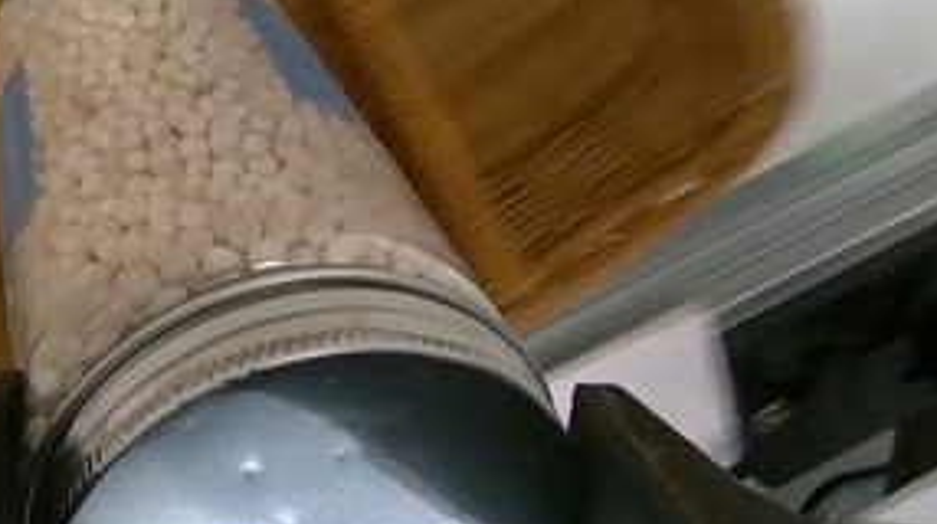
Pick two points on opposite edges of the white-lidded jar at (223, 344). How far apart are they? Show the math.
Real size: about 5.3 cm
Opposite edges: (21, 361), (501, 321)
Apparent size = sqrt((501 - 21)^2 + (361 - 321)^2) = 482 px
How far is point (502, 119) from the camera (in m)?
0.385
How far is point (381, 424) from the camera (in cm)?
12.3
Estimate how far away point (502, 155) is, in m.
0.389
